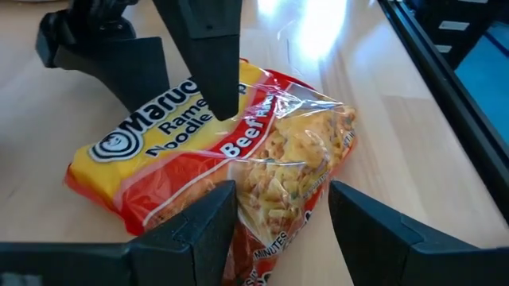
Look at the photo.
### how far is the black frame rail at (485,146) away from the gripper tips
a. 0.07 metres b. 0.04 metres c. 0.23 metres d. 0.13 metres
d

